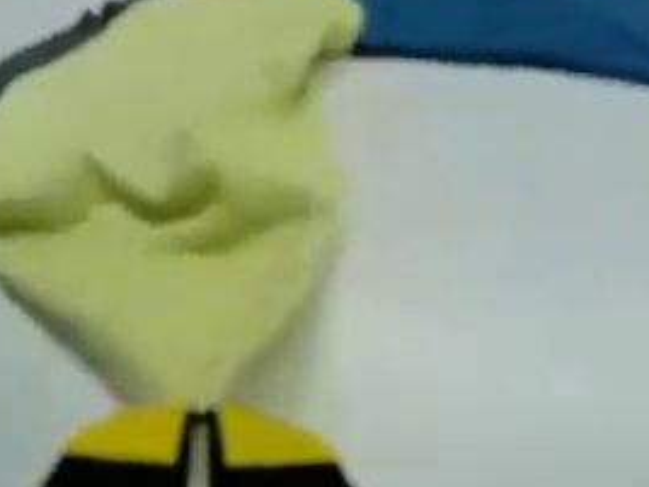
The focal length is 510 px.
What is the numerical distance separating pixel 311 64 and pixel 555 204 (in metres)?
0.166

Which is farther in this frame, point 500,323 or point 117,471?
point 500,323

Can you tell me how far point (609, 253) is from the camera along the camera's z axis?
153 mm

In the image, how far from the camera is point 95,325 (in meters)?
0.175

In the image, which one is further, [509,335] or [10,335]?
[10,335]

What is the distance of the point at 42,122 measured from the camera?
0.999ft

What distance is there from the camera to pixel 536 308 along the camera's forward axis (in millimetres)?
150

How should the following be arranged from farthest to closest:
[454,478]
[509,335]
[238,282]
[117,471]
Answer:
[238,282]
[509,335]
[454,478]
[117,471]

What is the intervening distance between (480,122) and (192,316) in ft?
0.464

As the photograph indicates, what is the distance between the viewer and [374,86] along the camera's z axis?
9.73 inches

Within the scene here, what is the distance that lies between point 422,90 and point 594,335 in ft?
0.470

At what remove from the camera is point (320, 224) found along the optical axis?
7.25 inches

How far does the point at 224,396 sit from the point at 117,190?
133 millimetres

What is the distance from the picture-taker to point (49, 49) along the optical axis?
461 mm

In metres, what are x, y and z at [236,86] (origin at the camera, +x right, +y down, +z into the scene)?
(-0.046, -0.084, 0.260)

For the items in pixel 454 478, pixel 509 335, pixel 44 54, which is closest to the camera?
pixel 454 478

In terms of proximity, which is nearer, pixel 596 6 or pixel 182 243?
pixel 182 243

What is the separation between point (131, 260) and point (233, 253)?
45 millimetres

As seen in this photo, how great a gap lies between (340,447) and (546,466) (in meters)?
0.059

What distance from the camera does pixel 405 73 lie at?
0.246 metres

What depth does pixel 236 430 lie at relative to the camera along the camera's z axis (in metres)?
0.106

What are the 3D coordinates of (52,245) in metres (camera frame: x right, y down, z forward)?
(-0.131, 0.004, 0.222)

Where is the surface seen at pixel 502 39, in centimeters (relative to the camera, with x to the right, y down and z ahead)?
(9.6, -9.8, 23.6)
